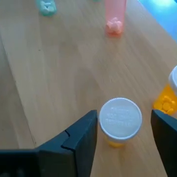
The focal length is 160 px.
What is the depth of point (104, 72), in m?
0.182
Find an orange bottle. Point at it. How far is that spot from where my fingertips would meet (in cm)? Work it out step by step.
Where the fingertips would meet: pixel (127, 115), depth ≈ 10.9 cm
Orange bottle: pixel (120, 120), depth ≈ 9.6 cm
Ahead = object depth - fingertip depth = 9.6 - 10.9 = -1.3 cm
Right of the fingertips ≈ -0.5 cm
Down from the fingertips ≈ 0.1 cm
Distance = sqrt(ahead^2 + right^2 + down^2) = sqrt((-1.3)^2 + (-0.5)^2 + 0.1^2) = 1.4 cm
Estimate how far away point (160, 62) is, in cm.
18.9
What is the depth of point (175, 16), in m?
1.631
